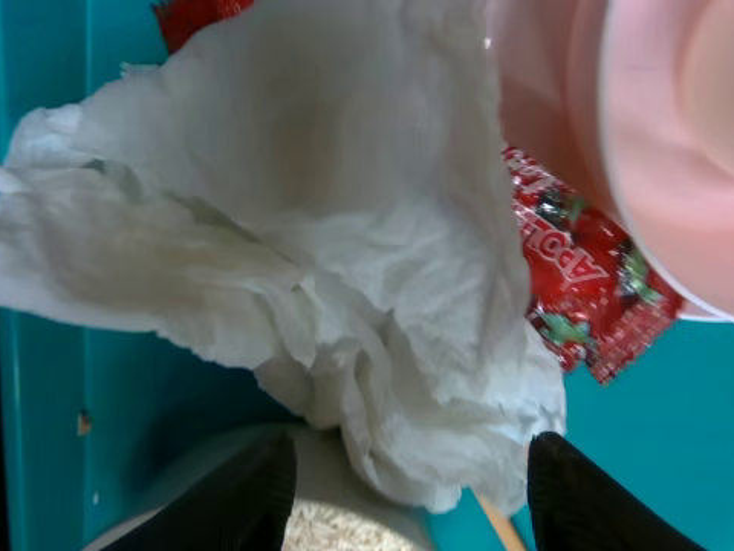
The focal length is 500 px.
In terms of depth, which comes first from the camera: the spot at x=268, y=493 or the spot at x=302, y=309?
the spot at x=268, y=493
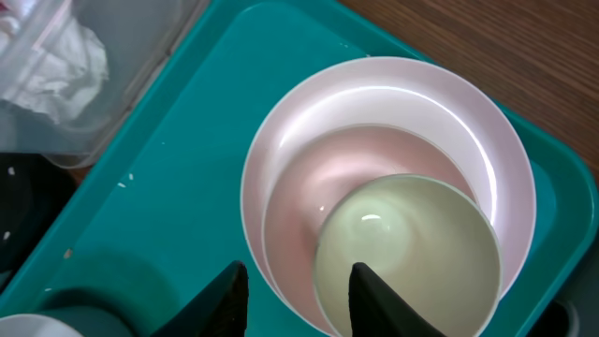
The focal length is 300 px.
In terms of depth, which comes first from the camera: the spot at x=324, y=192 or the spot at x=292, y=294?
the spot at x=292, y=294
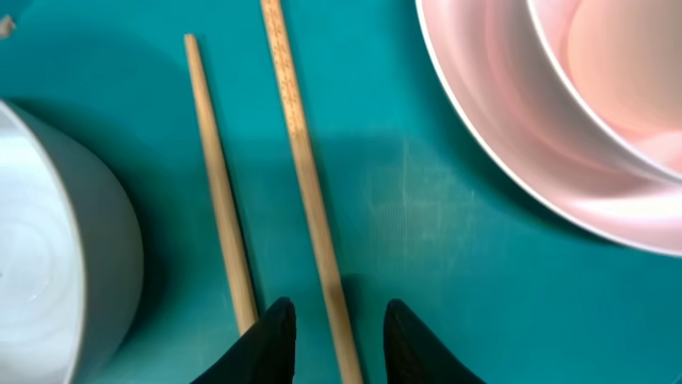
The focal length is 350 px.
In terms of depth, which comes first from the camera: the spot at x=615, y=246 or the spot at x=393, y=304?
the spot at x=393, y=304
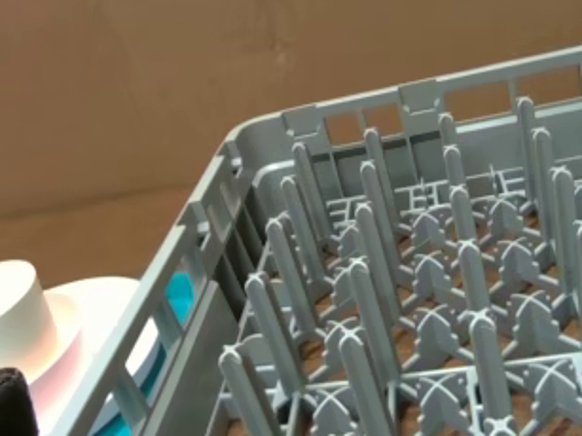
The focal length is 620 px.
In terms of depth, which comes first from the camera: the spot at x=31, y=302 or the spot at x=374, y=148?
the spot at x=31, y=302
